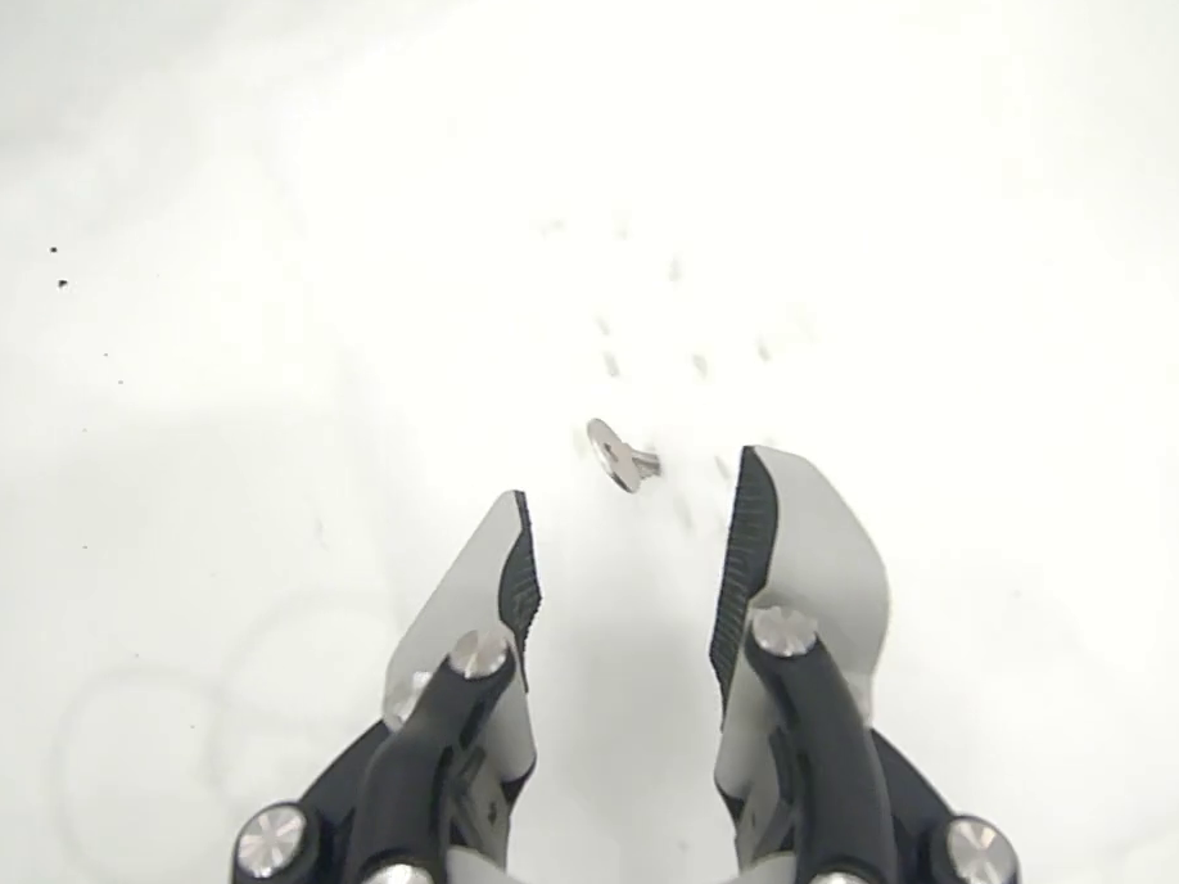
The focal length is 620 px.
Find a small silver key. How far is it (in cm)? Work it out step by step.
Location: (623, 456)
Edges: (587, 438), (650, 478)
Size in pixels = √((650 - 587)² + (478 - 438)²) = 75 px
Real size ≈ 2.0 cm
Distance = focal length × real size / size in pixels = 620 × 2.0 / 75 = 16.5 cm
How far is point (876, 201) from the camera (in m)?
0.172
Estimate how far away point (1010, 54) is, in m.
0.176
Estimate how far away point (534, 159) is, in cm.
19.2
